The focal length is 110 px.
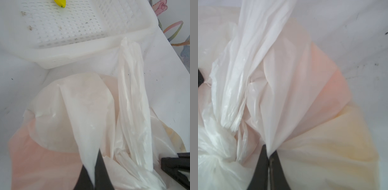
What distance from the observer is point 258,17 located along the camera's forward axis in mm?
64

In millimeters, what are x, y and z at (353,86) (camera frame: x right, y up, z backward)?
(82, 12, -174)

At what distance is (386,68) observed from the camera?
167mm

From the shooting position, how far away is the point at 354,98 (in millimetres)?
174

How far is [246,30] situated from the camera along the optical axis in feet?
0.220

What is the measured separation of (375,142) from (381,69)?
3.54 inches

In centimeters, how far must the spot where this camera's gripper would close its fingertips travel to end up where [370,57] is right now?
17.4

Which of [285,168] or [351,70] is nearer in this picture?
[285,168]

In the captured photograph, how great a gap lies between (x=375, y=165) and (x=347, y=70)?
11.9 cm

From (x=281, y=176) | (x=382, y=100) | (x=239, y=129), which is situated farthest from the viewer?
(x=382, y=100)

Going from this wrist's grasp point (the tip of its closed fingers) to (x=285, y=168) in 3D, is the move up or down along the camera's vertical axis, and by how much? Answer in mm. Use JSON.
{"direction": "down", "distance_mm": 22}

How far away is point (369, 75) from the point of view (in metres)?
0.170

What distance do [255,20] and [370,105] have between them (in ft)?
0.569

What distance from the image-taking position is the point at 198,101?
0.088 metres

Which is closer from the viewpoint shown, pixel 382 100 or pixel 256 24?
pixel 256 24

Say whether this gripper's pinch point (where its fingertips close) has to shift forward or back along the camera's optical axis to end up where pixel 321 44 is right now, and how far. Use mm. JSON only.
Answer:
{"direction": "forward", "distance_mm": 87}

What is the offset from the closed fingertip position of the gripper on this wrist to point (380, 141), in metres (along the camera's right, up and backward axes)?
(0.133, -0.009, -0.077)

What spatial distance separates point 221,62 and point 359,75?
0.579 ft

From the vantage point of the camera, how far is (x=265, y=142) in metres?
0.087

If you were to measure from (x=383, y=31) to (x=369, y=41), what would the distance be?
0.053 feet

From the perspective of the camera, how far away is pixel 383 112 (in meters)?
0.169

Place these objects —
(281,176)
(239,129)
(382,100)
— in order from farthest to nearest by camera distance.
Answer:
(382,100) > (239,129) > (281,176)

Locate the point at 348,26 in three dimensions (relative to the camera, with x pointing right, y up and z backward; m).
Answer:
(0.078, 0.093, -0.173)

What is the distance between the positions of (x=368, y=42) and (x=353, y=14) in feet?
0.140

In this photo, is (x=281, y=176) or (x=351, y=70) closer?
(x=281, y=176)

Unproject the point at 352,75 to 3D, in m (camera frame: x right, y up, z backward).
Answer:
(0.081, 0.027, -0.174)

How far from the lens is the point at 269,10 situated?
64mm
